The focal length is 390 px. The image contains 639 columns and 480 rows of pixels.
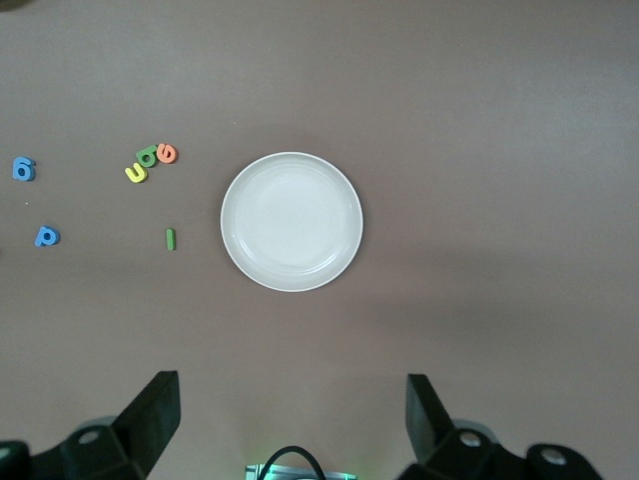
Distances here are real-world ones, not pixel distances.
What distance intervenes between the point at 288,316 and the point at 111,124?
37.5 centimetres

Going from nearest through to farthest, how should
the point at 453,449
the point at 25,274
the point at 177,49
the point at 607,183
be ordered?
the point at 453,449 → the point at 177,49 → the point at 607,183 → the point at 25,274

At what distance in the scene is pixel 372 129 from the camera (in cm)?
53.4

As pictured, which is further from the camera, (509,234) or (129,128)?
(509,234)

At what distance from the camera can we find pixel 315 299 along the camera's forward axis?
595 millimetres

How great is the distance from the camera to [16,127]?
53.5 centimetres

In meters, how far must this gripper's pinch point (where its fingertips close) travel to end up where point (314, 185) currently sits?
0.407

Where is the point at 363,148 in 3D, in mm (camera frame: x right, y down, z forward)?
(59, -130, 540)

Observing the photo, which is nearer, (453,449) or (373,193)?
(453,449)

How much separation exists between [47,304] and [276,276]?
36.6cm

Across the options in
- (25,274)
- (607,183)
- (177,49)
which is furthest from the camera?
(25,274)

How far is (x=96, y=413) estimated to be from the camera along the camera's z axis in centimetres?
64.7

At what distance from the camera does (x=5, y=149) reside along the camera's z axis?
542mm

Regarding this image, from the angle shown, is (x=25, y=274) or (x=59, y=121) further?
(x=25, y=274)

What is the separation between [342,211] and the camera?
0.552 metres

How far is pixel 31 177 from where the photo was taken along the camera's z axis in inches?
21.55

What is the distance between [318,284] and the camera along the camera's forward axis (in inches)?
22.36

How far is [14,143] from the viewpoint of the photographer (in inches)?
21.28

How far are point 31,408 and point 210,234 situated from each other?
0.441 metres

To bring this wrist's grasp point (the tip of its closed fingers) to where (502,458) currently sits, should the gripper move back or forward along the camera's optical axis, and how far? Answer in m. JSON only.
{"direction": "back", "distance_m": 0.061}

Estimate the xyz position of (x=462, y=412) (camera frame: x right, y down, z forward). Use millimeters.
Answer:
(236, 286, 642)

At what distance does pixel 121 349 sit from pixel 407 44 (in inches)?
24.65

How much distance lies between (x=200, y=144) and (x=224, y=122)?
0.046 meters

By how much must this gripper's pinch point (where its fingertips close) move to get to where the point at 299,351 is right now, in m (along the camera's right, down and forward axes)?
(-0.026, 0.115, 0.453)

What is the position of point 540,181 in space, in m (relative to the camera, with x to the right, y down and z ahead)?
(0.314, -0.086, 0.551)

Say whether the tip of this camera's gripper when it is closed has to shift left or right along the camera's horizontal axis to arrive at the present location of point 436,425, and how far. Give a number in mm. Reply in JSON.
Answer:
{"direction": "right", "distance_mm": 45}

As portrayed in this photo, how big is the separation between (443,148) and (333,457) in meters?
0.541
